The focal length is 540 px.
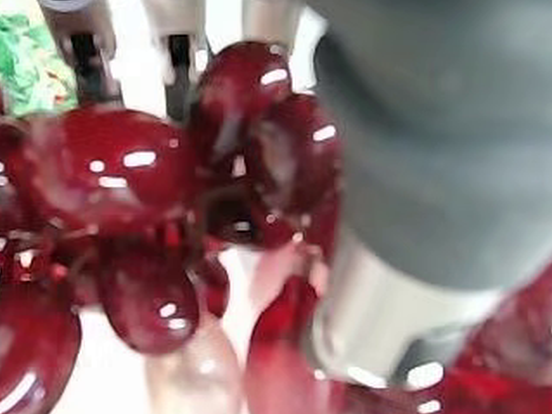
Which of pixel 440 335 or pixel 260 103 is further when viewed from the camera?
pixel 260 103

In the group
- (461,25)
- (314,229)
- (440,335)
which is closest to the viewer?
(461,25)

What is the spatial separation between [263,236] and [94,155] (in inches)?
1.54

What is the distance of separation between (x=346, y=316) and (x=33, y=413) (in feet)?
0.196

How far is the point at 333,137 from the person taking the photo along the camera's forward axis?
105mm

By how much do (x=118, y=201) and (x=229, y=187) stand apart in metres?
0.028

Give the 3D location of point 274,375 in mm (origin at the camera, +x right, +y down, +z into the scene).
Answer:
(0, 34, 107)

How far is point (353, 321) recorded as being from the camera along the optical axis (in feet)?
0.261

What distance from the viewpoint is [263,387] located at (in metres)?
0.109

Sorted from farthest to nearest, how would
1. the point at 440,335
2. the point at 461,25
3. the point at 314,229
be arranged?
the point at 314,229
the point at 440,335
the point at 461,25

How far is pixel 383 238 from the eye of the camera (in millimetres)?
67

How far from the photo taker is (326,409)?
0.106 meters

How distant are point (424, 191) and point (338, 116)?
1.3 cm

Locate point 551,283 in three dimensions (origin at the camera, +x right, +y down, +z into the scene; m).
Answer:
(0.049, 0.014, 0.099)

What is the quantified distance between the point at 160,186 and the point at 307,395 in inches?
1.98

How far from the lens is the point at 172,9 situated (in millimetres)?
124

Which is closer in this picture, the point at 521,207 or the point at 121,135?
the point at 521,207

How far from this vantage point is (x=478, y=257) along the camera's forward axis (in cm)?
6.4

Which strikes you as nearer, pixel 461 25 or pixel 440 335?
pixel 461 25

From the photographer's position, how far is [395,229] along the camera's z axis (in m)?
0.065

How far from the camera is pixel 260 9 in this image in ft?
0.430

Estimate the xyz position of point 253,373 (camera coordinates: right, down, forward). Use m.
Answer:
(-0.005, 0.035, 0.110)
